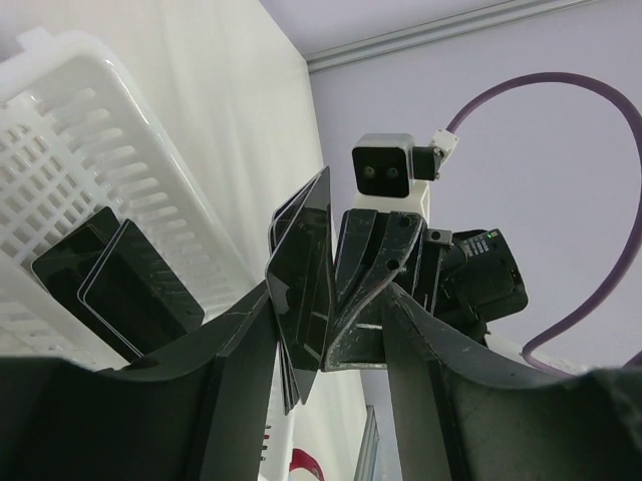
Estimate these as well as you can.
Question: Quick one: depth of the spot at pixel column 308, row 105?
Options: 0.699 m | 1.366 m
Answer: 0.699 m

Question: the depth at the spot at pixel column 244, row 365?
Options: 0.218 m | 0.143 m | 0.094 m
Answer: 0.094 m

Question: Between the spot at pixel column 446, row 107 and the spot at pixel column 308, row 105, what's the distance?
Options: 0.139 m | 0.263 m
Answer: 0.263 m

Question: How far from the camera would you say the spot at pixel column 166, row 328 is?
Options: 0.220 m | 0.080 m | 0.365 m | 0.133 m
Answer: 0.220 m

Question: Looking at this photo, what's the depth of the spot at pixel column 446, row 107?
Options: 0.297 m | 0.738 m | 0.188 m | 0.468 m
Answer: 0.738 m

